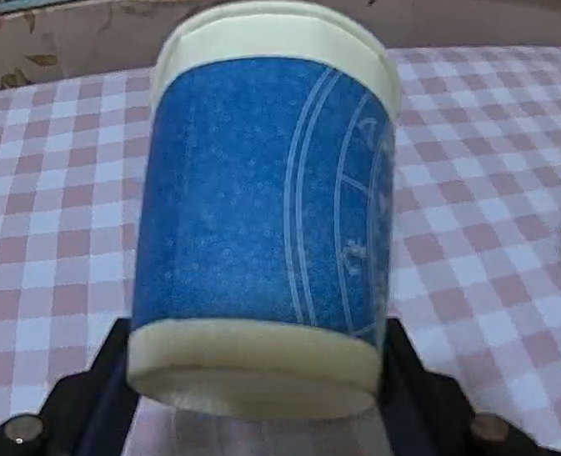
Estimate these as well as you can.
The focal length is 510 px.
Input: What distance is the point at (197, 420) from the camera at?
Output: Around 15.8 centimeters
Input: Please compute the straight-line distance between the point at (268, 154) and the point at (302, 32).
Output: Around 3.3 centimeters
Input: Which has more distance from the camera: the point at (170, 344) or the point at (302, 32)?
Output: The point at (302, 32)
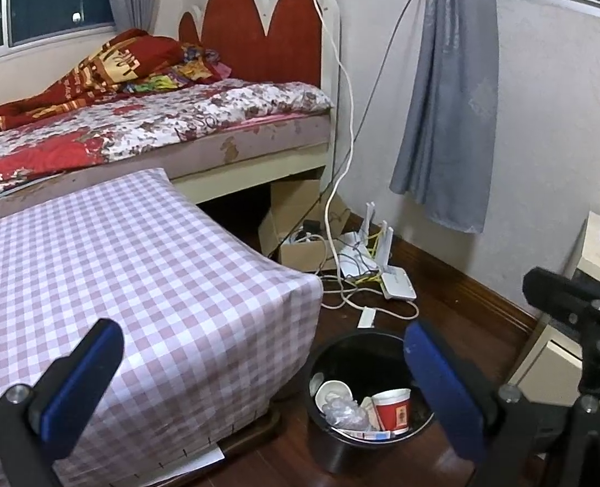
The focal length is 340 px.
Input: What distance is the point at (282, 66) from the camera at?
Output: Around 123.8 centimeters
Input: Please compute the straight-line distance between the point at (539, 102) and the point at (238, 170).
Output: Around 89.9 centimeters
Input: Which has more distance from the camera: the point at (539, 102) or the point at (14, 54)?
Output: The point at (14, 54)
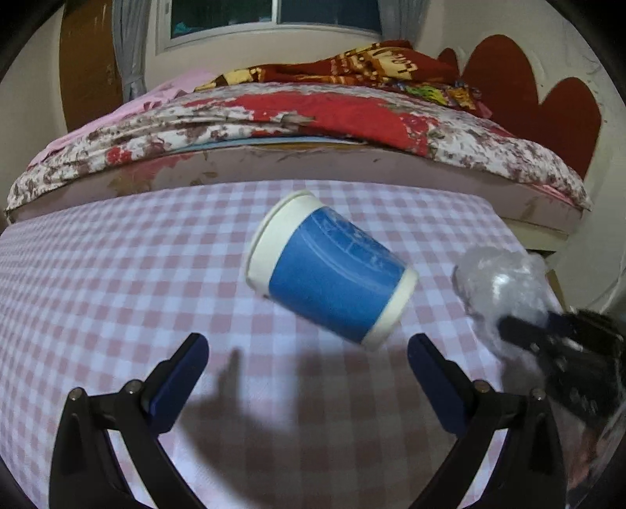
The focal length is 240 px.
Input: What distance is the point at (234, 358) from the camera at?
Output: Around 13.7 centimeters
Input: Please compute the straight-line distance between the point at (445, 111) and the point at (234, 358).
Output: Around 90.4 centimeters
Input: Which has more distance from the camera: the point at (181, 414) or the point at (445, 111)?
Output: The point at (445, 111)
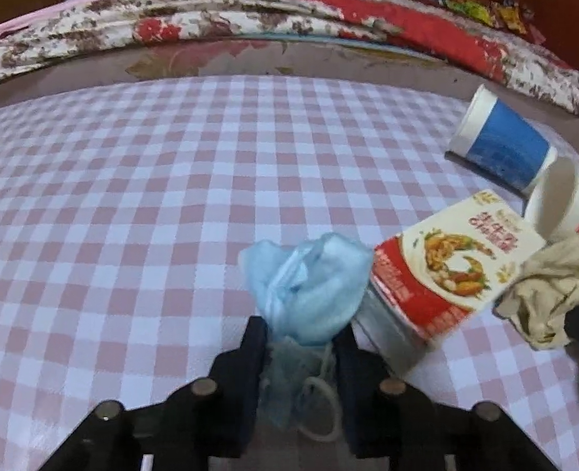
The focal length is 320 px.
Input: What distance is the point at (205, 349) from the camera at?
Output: Around 12.7 centimeters
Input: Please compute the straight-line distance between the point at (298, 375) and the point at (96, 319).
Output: Around 9.9 centimeters
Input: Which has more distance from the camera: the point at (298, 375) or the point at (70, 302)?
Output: The point at (70, 302)
